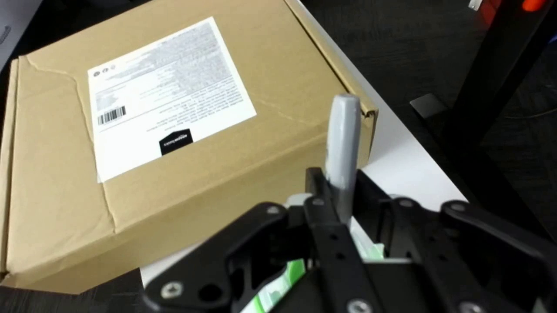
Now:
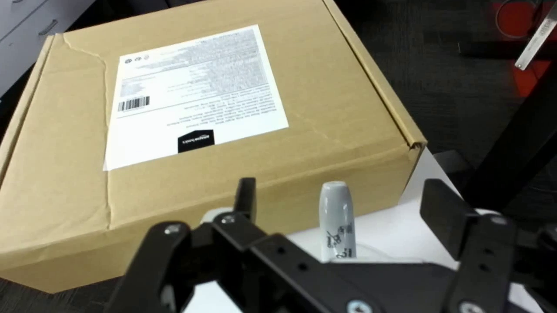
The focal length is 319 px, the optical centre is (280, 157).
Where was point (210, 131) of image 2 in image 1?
[187, 130]
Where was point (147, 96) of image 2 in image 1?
[122, 106]
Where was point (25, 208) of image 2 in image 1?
[37, 228]
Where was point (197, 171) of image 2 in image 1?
[182, 169]
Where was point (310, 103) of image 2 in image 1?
[272, 89]
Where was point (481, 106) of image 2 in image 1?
[451, 45]
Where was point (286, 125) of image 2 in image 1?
[254, 113]
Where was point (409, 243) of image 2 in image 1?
hidden
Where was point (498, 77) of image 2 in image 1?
[465, 12]
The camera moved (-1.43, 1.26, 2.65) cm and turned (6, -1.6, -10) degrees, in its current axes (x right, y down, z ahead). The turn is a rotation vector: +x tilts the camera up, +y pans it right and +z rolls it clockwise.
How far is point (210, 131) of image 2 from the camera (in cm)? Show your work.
Same point in image 1: (187, 130)
Lens distortion: small
With the camera's turn undone = (187, 130) rotated by (-6, 1.6, 10) degrees = (200, 149)
Disparity in y = 149 - 131 = 18 px
Pixels from centre = 149 - 157 = -8 px
Depth = (focal length * move down - pixels from centre * move ahead) / disparity = (319 * 1.26 - (-8) * 2.65) / 18 = (401.94 - (-21.2)) / 18 = 423.14 / 18 = 23.5 cm
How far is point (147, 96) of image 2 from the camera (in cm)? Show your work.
Same point in image 1: (122, 106)
Lens distortion: small
With the camera's turn undone = (122, 106) rotated by (-6, 1.6, 10) degrees = (143, 115)
Disparity in y = 115 - 96 = 19 px
Pixels from centre = 115 - 157 = -42 px
Depth = (focal length * move down - pixels from centre * move ahead) / disparity = (319 * 1.26 - (-42) * 2.65) / 19 = (401.94 - (-111.3)) / 19 = 513.24 / 19 = 27.0 cm
